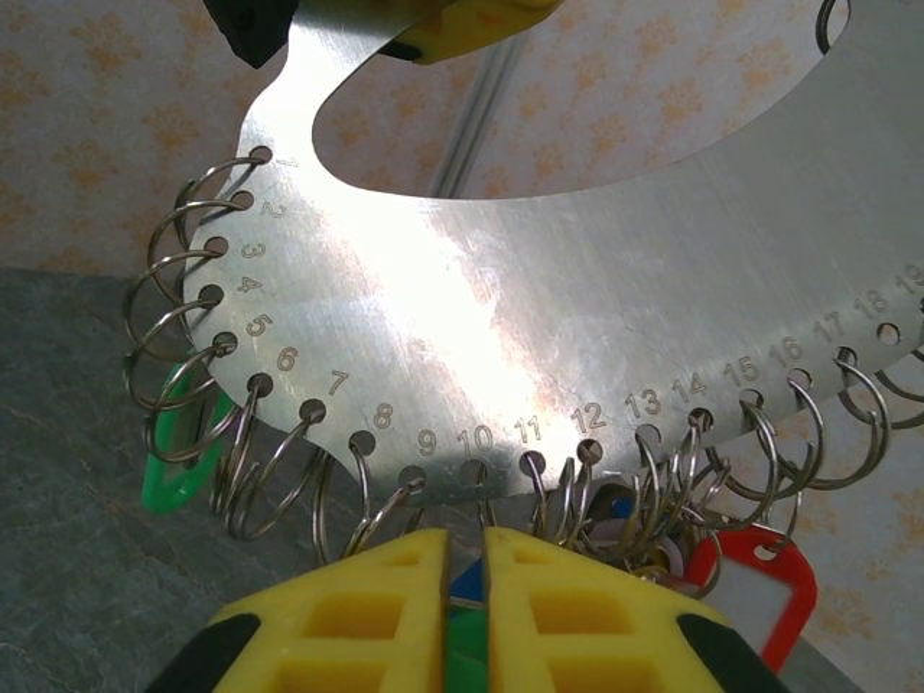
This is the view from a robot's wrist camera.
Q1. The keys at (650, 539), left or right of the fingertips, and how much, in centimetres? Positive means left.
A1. -3.0

